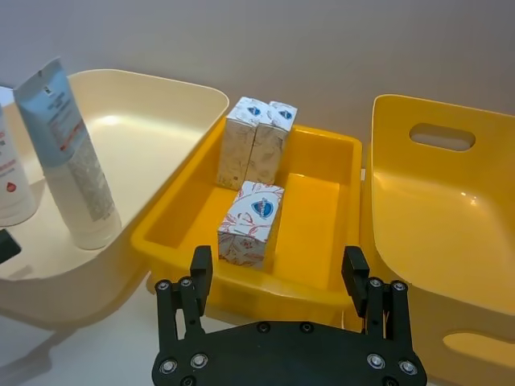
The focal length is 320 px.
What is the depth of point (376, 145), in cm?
43.6
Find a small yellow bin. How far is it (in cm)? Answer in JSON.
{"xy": [301, 289], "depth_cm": 22.6}
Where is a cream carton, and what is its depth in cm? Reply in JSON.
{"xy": [244, 118], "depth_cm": 34.3}
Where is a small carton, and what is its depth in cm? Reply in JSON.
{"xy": [249, 228], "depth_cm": 22.2}
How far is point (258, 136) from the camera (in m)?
0.347
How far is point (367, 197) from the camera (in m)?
0.262
